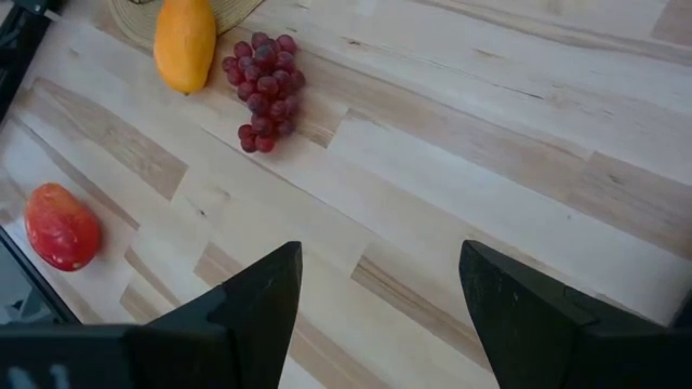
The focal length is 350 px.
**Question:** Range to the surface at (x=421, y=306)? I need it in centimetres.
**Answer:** about 27.7 centimetres

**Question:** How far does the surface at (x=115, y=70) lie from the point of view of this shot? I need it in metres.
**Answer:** about 0.481 metres

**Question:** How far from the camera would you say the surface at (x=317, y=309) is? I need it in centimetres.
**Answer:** about 31.1 centimetres

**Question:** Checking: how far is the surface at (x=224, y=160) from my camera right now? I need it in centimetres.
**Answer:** about 37.9 centimetres

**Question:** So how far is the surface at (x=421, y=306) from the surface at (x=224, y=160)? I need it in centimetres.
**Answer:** about 25.1 centimetres

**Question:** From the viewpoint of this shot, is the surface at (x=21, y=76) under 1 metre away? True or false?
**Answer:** true

